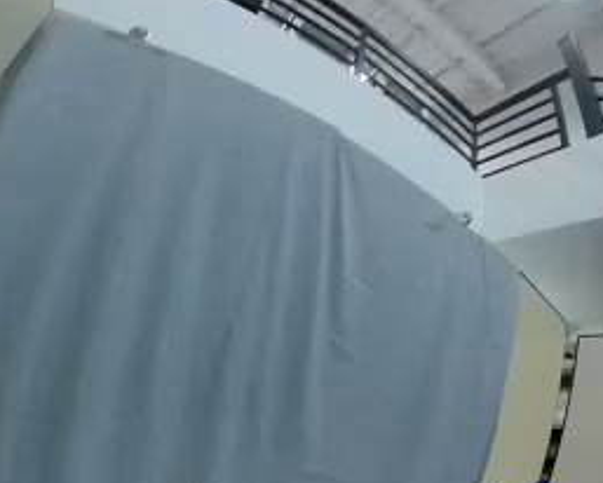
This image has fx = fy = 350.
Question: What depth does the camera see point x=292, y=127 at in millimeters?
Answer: about 1063 mm

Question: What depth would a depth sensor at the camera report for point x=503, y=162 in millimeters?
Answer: about 3503 mm

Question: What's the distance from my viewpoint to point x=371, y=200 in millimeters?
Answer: about 1150 mm

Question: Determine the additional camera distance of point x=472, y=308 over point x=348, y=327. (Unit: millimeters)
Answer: about 360 mm

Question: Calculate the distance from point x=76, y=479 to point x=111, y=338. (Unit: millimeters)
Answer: about 325 mm

